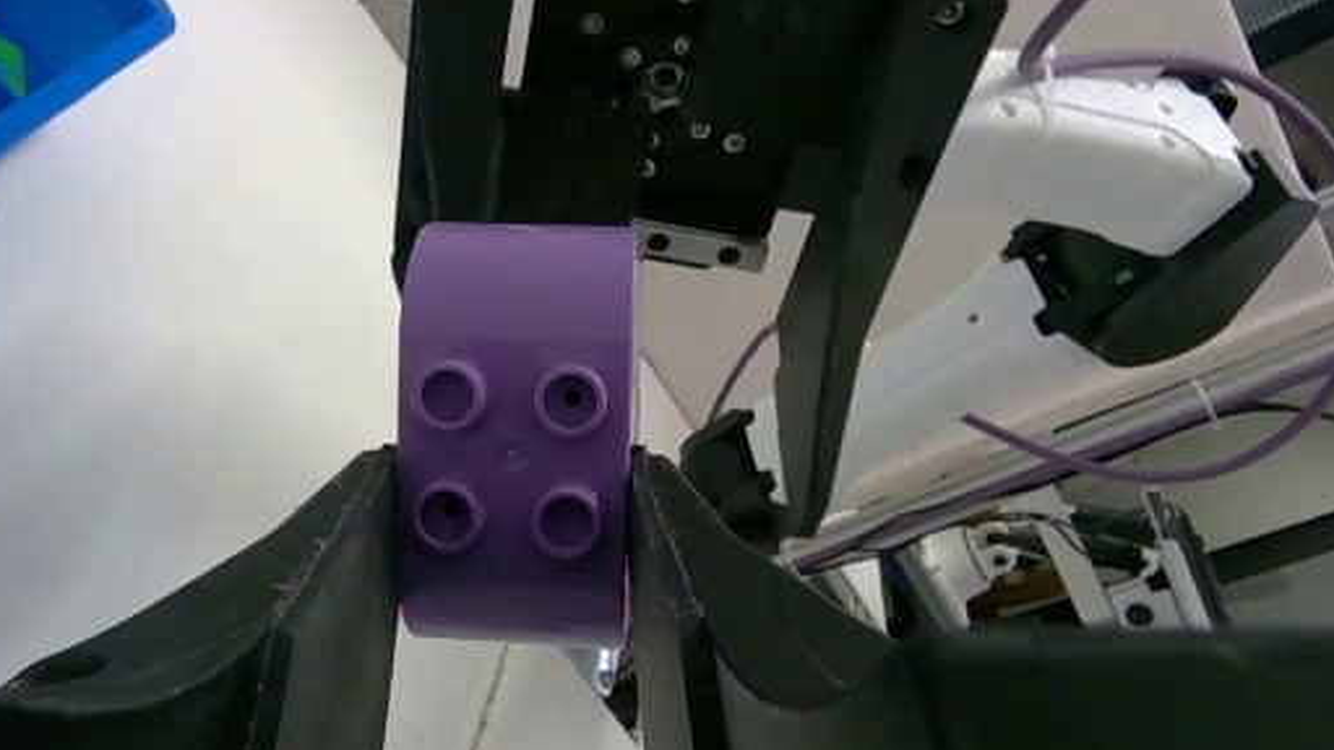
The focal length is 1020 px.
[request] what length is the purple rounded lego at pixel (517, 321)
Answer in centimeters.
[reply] 5.7 cm
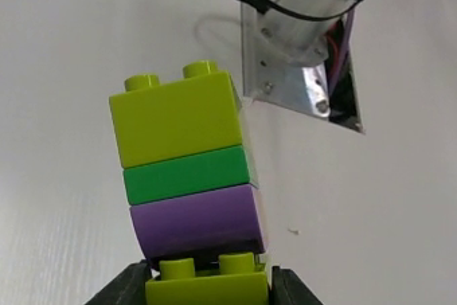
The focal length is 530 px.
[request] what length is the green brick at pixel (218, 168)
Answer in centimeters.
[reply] 3.2 cm
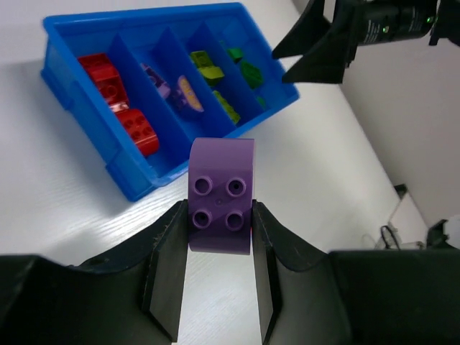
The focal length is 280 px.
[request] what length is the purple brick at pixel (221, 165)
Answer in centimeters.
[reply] 5.7 cm
